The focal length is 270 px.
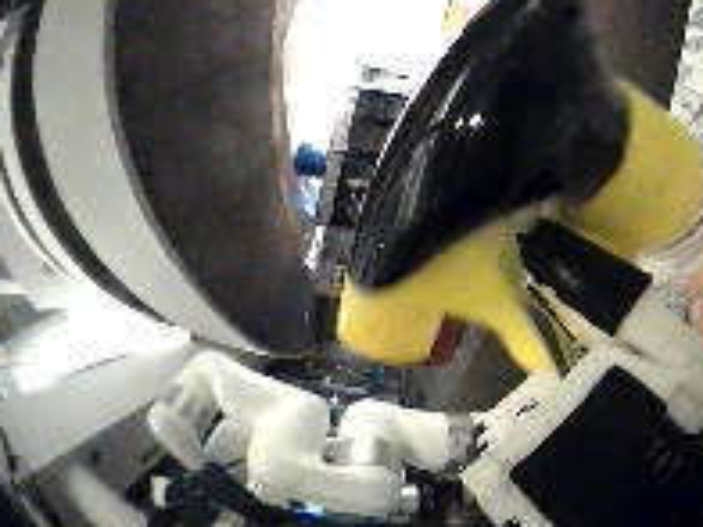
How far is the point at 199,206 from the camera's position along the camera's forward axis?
2143mm

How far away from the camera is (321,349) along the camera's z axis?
5706 millimetres

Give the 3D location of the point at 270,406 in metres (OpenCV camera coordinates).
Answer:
(-0.125, 0.202, 0.375)

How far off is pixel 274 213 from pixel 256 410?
306.9 centimetres

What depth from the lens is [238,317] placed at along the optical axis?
3060 mm

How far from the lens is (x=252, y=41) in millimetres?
1831

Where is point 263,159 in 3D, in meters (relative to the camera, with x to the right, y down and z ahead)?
(-0.943, -1.033, 2.735)

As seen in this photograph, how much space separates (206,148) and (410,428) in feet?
7.66

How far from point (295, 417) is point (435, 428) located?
201mm

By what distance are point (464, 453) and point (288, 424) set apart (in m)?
0.25

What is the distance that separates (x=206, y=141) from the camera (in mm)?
1961

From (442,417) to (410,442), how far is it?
67 mm

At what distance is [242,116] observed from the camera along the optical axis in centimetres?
220.4

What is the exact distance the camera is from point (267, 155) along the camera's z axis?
9.071ft

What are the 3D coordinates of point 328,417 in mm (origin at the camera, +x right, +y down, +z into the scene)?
(-47, 235, 400)

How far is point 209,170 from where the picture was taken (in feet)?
6.93

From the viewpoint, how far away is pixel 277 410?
367 millimetres
